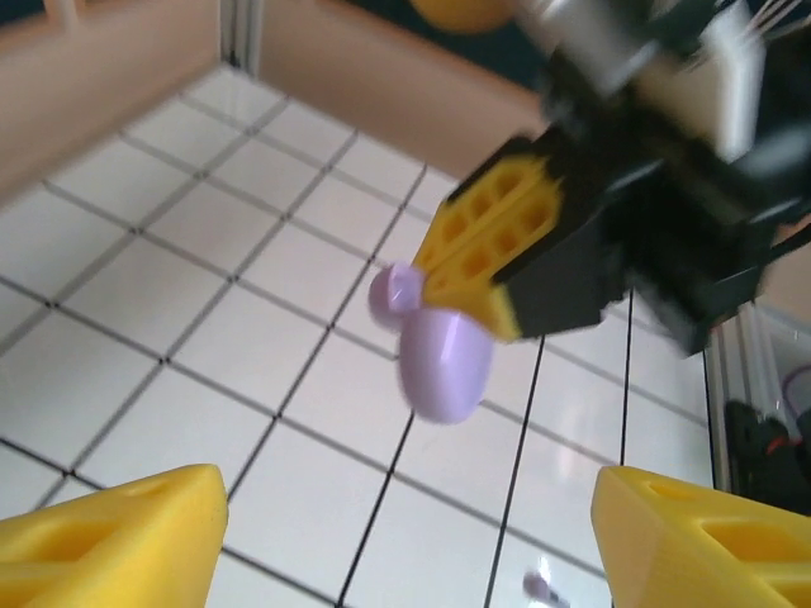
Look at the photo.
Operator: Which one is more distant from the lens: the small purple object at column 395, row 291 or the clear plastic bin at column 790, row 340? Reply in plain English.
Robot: The clear plastic bin is the more distant one.
